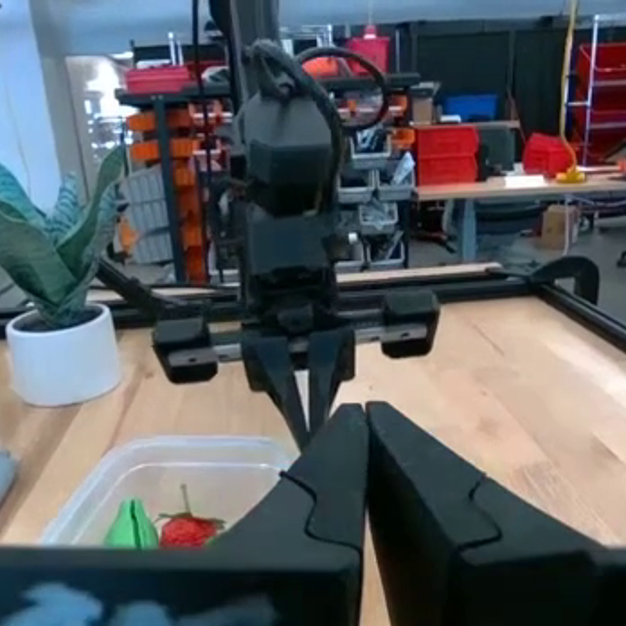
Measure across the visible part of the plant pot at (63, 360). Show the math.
Physical size ≈ 9.9 cm
Edges: (9, 362), (118, 351)
Size in pixels = sqrt((118 - 9)^2 + (362 - 351)^2) = 110 px
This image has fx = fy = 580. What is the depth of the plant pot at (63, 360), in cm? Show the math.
Depth = focal length * physical size / size in pixels = 580 * 9.9 / 110 = 52.2 cm
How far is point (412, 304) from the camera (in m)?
0.365
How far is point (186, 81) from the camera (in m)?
2.398
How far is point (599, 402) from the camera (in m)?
0.491
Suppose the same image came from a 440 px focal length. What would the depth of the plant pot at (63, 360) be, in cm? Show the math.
Depth = focal length * physical size / size in pixels = 440 * 9.9 / 110 = 39.6 cm
